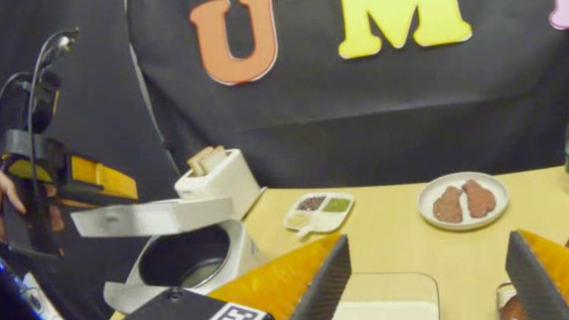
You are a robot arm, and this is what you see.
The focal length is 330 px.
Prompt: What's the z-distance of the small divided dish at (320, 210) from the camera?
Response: The small divided dish at (320, 210) sits about 781 millimeters away.

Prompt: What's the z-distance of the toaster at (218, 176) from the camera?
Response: The toaster at (218, 176) sits about 824 millimeters away.

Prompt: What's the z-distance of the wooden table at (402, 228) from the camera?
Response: The wooden table at (402, 228) sits about 622 millimeters away.

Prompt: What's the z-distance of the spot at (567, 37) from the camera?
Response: The spot at (567, 37) sits about 493 millimeters away.

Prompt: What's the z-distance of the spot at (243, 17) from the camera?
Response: The spot at (243, 17) sits about 874 millimeters away.

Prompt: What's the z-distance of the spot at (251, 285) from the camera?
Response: The spot at (251, 285) sits about 113 millimeters away.

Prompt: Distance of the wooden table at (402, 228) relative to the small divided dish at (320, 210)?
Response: It comes to 222 millimeters.

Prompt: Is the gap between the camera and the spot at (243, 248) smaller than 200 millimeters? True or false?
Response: False.

